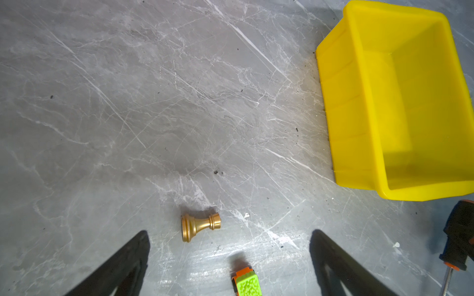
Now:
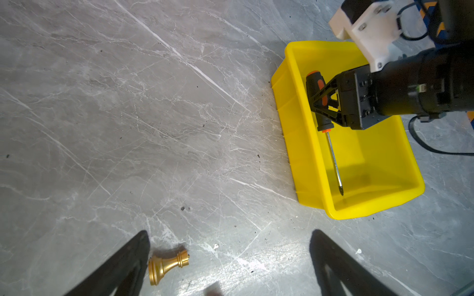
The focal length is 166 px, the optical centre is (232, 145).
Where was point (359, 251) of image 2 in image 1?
[397, 244]
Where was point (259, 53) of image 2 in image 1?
[305, 20]
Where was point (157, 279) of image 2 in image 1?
[189, 236]
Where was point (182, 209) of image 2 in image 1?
[215, 172]
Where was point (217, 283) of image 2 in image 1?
[244, 252]
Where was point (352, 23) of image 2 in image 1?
moved
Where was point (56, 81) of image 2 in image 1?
[98, 28]
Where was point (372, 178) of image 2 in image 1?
[420, 169]
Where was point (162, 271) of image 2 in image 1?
[195, 230]
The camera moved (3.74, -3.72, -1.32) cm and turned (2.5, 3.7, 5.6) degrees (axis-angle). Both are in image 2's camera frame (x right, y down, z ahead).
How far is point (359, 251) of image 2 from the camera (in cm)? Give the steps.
Match in image 1: (397, 244)
Lens distortion: small, but non-square pixels can throw off triangulation
Depth by eye: about 28.5 cm
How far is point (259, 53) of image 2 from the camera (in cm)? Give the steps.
Match in image 1: (305, 20)
Lens distortion: small, but non-square pixels can throw off triangulation
Depth by eye: about 32.7 cm
